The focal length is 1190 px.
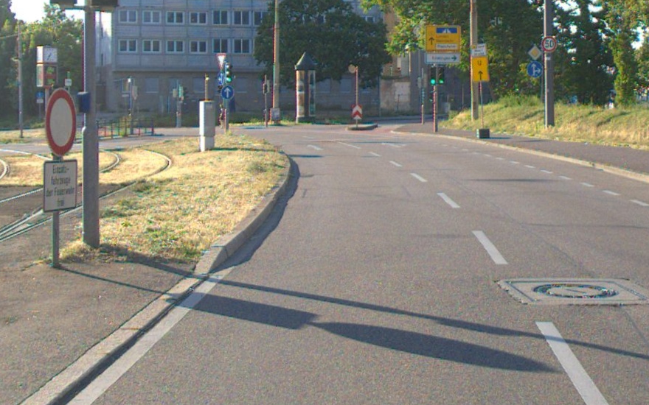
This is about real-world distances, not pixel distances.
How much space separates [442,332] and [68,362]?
249 cm

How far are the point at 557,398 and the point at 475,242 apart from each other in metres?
6.87

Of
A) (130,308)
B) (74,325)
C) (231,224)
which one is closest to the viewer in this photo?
(74,325)

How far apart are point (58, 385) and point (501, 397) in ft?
7.83

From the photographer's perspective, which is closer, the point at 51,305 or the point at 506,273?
the point at 51,305

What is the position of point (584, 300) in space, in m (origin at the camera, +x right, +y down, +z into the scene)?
(2.09, 0.75, 9.54)

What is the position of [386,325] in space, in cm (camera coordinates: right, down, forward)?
(44, 82, 843)

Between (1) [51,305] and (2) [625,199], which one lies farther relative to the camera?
(2) [625,199]

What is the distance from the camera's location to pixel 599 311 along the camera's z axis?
8984 millimetres

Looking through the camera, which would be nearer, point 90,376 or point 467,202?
point 90,376

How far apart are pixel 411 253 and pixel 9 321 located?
461 cm

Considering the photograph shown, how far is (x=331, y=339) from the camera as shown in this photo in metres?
8.04

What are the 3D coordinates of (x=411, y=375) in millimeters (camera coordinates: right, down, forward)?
(504, 952, 6983)

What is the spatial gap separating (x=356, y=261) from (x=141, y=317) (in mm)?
3524

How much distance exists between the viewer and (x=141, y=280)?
10637 millimetres

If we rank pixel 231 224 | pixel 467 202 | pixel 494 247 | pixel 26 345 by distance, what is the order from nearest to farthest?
pixel 26 345, pixel 494 247, pixel 231 224, pixel 467 202

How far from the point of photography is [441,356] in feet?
24.4

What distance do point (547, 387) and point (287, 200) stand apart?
44.5 ft

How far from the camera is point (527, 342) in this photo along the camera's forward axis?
7755mm

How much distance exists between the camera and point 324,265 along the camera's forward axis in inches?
454

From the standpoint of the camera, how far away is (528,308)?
8.99m

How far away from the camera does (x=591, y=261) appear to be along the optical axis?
11.7 m

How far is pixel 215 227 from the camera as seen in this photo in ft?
46.4
